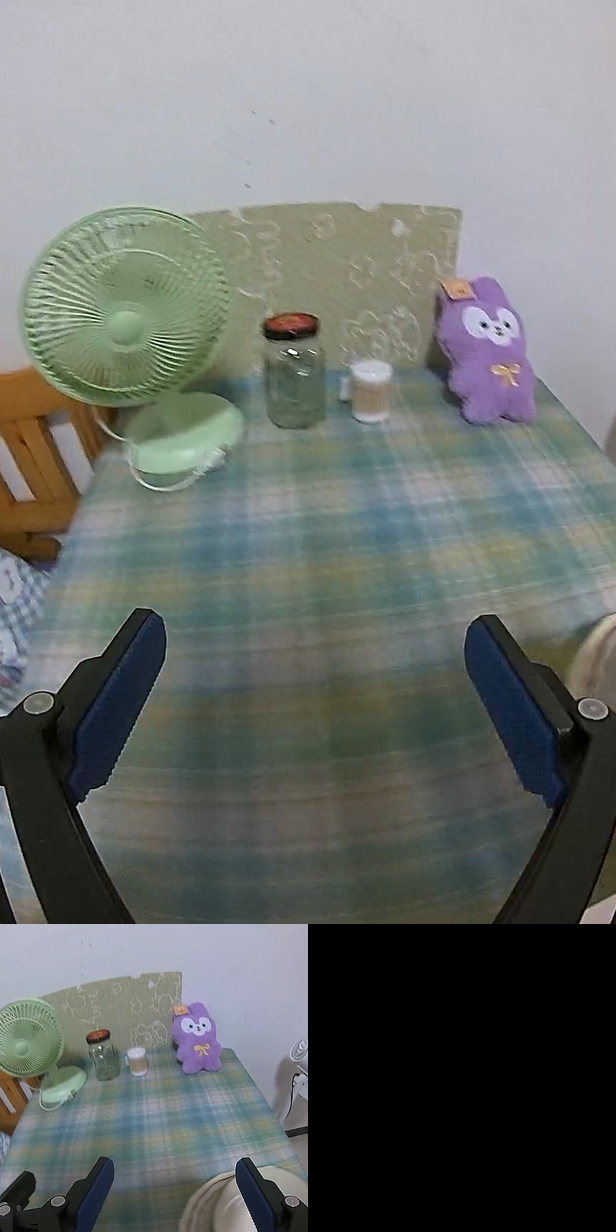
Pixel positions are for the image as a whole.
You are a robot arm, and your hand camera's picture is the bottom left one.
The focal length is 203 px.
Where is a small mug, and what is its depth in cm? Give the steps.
Location: (138, 1062)
Edges: (134, 1047), (139, 1076)
Size in the image = sqrt((139 - 134)**2 + (1076 - 1047)**2) = 29 px
Real size ~ 8.6 cm
Distance = focal length * real size / size in the image = 203 * 8.6 / 29 = 60.2 cm
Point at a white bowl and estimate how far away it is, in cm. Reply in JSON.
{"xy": [236, 1230], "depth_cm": 17.5}
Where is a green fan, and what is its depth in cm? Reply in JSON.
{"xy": [25, 1047], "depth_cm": 35.5}
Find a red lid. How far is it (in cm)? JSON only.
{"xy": [98, 1036], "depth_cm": 50.1}
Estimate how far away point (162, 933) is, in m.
0.417
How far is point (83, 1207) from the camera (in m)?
0.070
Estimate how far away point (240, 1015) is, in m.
0.627
